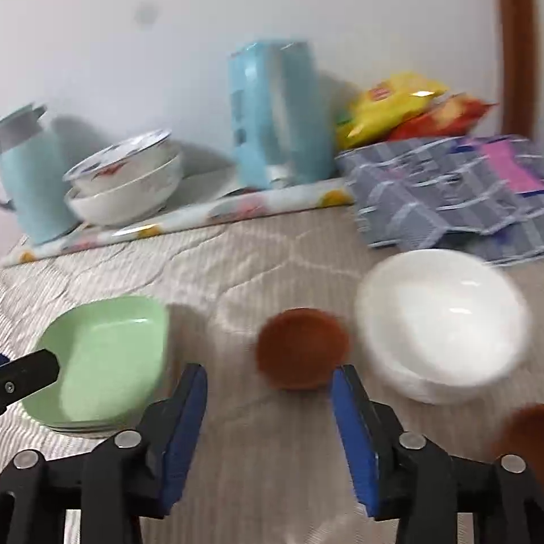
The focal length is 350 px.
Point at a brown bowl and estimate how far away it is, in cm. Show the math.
Pixel: (302, 344)
Edge pixels: (255, 348), (349, 348)
Size in the image = 349 - 255 = 94 px
Actual size ≈ 7.0 cm
Distance from the camera = focal length · actual size / size in the image = 350 · 7.0 / 94 = 26.1 cm
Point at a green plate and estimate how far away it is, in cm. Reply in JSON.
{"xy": [106, 344], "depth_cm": 31.2}
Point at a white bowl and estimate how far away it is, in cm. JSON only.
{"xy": [444, 324], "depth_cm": 24.8}
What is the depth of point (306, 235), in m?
0.40
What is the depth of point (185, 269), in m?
0.40
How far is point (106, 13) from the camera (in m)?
0.40
